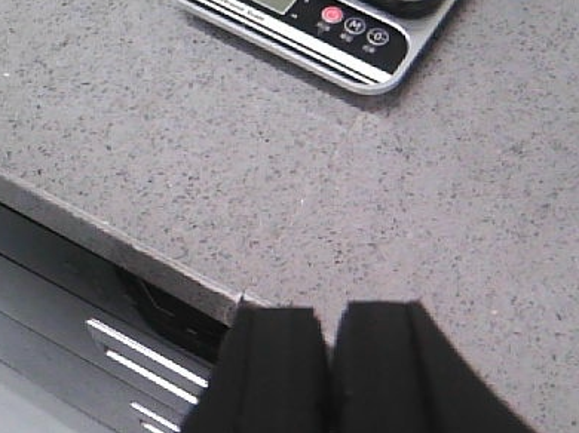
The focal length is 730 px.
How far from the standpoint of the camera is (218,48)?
0.414m

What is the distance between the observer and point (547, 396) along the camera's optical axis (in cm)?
32.4

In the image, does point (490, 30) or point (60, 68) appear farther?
point (490, 30)

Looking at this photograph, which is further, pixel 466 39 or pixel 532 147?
pixel 466 39

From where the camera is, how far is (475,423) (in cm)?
8.0

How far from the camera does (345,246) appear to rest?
0.356 metres

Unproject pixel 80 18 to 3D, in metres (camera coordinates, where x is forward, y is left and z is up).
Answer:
(0.421, 0.120, 0.115)

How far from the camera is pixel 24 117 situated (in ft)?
1.262

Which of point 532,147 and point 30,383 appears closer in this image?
point 532,147

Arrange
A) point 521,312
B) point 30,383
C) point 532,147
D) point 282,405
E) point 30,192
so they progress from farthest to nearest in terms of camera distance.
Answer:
point 30,383
point 532,147
point 30,192
point 521,312
point 282,405

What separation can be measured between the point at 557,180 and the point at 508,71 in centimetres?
7.5

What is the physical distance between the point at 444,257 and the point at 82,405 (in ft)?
2.821

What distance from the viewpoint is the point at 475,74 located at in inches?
16.26

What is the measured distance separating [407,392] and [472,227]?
0.285m

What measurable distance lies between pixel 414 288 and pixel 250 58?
162 mm

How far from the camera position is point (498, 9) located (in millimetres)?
440

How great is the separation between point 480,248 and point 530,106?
99 mm

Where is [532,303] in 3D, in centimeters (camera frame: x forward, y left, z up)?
(34.5, -11.4, -4.1)

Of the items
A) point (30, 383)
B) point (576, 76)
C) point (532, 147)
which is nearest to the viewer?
point (532, 147)

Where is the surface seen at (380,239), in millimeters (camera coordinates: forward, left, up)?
(358, -45, -11)

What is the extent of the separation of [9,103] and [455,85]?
24.2 centimetres

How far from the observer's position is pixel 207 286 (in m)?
0.343

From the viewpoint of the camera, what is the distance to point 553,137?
393mm
